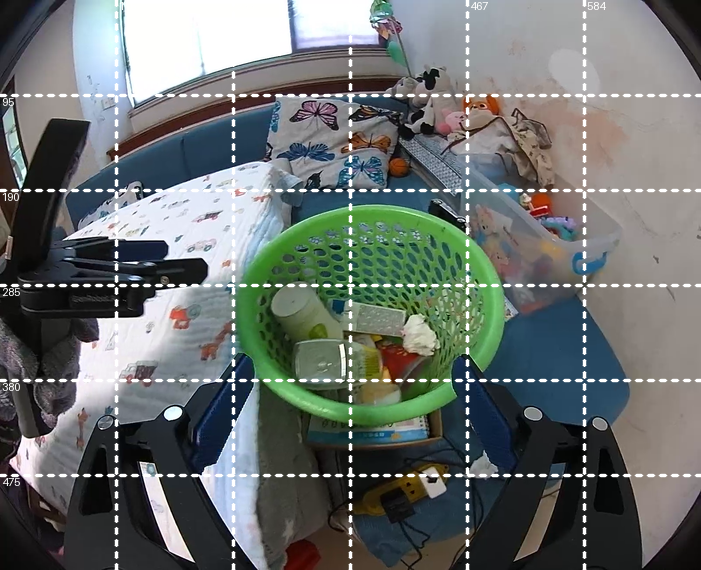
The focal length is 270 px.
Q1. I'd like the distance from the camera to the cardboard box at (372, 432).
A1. 36 cm

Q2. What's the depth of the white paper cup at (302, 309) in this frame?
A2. 29 cm

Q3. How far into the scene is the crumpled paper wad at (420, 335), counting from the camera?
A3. 37 cm

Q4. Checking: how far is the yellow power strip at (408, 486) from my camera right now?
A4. 33 cm

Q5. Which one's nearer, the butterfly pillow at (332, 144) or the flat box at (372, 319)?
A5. The flat box

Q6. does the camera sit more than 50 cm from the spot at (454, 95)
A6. Yes

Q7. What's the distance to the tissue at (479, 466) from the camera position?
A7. 34 cm

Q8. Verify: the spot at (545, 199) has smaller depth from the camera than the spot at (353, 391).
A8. No

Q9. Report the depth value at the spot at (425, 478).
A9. 31 cm

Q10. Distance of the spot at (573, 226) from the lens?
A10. 53 cm

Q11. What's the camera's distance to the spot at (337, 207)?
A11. 97 cm

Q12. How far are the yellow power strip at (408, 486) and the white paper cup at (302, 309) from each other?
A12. 33 cm

